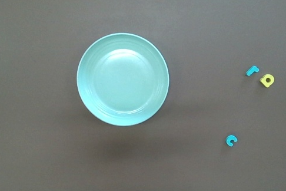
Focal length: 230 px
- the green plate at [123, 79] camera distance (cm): 50.7
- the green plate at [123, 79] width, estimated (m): 0.197
